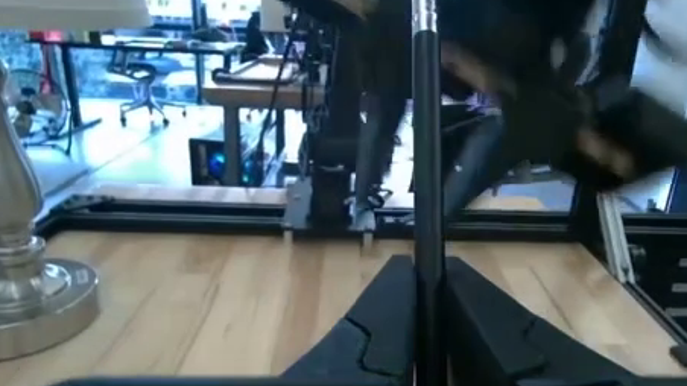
(1) Guess how far the held brush at [424, 99] is from the lens. Give it in inches.
Solution: 4.2
(2) Pick the nearer of the spot at pixel [485, 123] and the spot at pixel [60, 63].
Solution: spot at pixel [485, 123]
(3) Compute the depth difference, the spot at pixel [318, 236] minus the spot at pixel [37, 242]. Give it in inches.
Solution: 7.8
(4) What's the distance to the spot at pixel [471, 383] from the camera position in inches?
Solution: 2.9
